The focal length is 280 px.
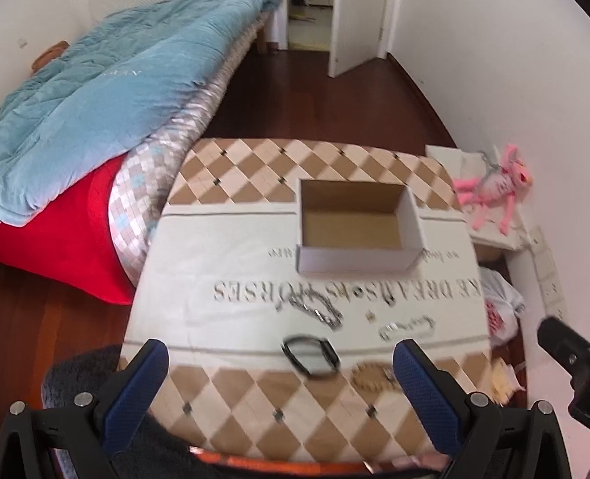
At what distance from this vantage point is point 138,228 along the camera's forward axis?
44.9 centimetres

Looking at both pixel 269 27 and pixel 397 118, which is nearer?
pixel 397 118

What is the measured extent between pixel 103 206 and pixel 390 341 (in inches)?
21.11

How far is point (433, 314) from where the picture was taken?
372 millimetres

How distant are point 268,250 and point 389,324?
0.213 m

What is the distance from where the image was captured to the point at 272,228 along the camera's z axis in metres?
0.443

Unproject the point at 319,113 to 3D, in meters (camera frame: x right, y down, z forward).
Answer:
(0.139, -0.699, 1.400)

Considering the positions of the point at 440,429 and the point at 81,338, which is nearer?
the point at 440,429

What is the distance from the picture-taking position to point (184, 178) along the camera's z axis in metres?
0.500

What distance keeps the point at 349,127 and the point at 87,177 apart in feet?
4.098

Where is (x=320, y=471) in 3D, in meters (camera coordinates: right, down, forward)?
(0.042, 0.323, 0.282)

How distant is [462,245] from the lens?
1.448 feet

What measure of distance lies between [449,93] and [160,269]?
157.9 cm

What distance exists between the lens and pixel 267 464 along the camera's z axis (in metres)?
0.261

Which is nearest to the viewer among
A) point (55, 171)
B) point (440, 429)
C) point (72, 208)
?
point (440, 429)

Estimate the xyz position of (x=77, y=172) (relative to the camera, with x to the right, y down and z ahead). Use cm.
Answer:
(-40.9, -14.0, 39.1)

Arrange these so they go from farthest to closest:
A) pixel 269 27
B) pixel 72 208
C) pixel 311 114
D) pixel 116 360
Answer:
pixel 269 27 > pixel 311 114 > pixel 72 208 > pixel 116 360

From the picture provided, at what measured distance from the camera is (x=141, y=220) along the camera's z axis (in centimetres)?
45.3

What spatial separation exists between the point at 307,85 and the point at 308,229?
59.88 inches

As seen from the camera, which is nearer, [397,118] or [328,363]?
[328,363]

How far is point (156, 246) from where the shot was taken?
0.418 m

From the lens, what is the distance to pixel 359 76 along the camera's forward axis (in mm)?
1718

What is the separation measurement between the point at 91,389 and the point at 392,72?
8.022 feet
